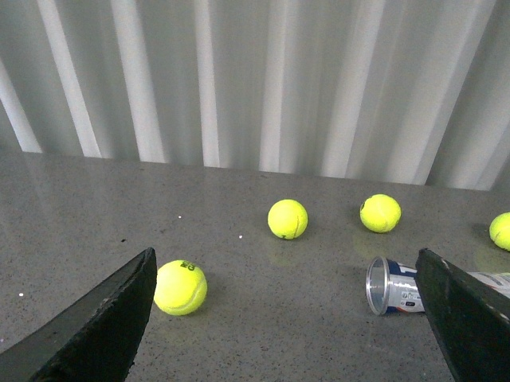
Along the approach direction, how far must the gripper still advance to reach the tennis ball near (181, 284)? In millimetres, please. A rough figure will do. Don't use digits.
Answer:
one hundred ninety-nine millimetres
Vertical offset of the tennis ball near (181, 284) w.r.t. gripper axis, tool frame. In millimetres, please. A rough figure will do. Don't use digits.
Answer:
two hundred thirteen millimetres down
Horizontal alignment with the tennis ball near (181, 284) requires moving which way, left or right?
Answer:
left
